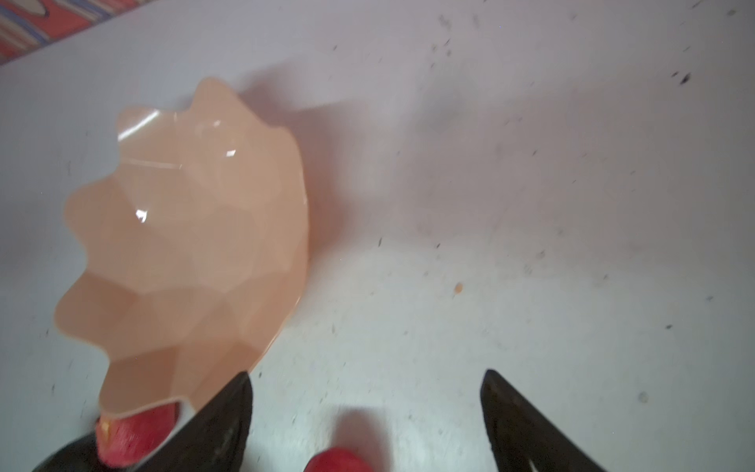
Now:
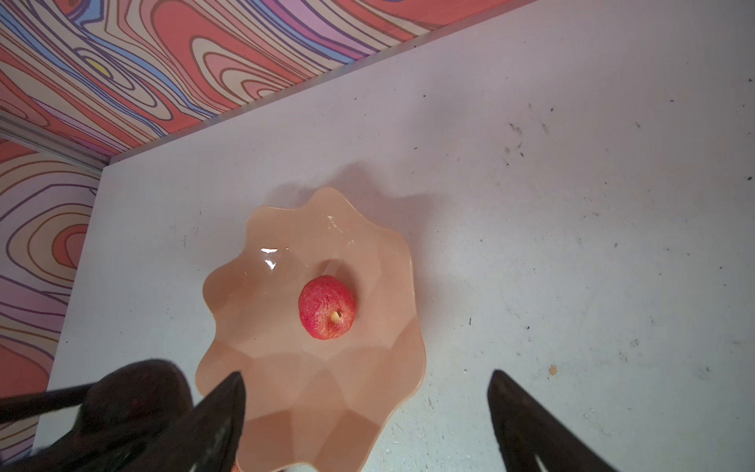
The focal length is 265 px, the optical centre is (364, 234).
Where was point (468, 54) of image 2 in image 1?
out of view
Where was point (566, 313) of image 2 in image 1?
[477, 228]
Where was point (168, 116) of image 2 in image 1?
[41, 10]
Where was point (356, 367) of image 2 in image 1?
[254, 297]
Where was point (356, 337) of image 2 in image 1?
[257, 266]
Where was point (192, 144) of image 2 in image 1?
[74, 49]
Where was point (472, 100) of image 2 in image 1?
out of view
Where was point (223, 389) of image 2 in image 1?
on the gripper
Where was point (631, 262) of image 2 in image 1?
[547, 170]
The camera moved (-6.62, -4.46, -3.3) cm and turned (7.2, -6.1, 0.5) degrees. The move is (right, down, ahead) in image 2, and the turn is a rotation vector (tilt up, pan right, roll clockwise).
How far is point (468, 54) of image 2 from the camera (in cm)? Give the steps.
Match in image 1: out of view, so can't triangulate
Depth by eye ~ 33.8 cm
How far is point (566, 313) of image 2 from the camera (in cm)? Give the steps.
Match in image 1: (477, 228)
Lens distortion: small
Without the rotation = (477, 228) rotated by (-7.2, 6.1, -0.5) degrees = (513, 261)
Parallax in x = 513 - 566 = -53 px
Pixels from centre = 513 - 364 = 149 px
Depth = (focal length * move right - pixels from centre * move ahead) / parallax = (265 * (-6.62) - 149 * (-3.3)) / (-53) = (-1754.3 - (-491.7)) / (-53) = -1262.6 / (-53) = 23.8 cm
